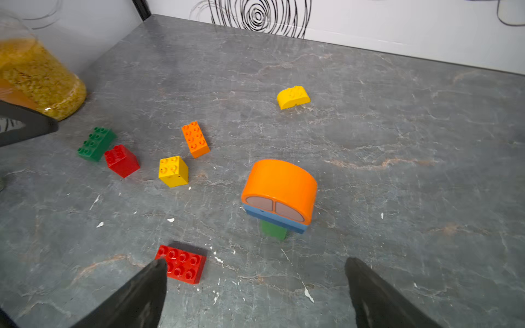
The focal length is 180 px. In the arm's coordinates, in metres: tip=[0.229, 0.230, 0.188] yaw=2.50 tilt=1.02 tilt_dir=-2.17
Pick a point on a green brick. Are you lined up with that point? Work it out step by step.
Green brick: at (95, 146)
Where the gripper would land if it went straight down: (267, 279)
Offset right in the image: about -0.319 m
Offset up in the image: about 0.201 m
Image right, in the arm's axes = (cos(yaw), sin(yaw)) = (cos(2.50), sin(2.50)) = (-0.801, 0.598)
Image up, in the arm's axes = (-sin(yaw), cos(yaw)) = (-0.598, -0.801)
Move = offset right * image right + offset up * image up = -0.319 * (-0.801, 0.598) + 0.201 * (-0.598, -0.801) = (0.135, -0.352) m
New position = tip + move = (0.229, 0.230) + (0.135, -0.352) = (0.364, -0.122) m
Length of the move = sqrt(0.135^2 + (-0.352)^2) = 0.377 m
Lined up (within 0.02 m)? 0.377 >= 0.02, so no
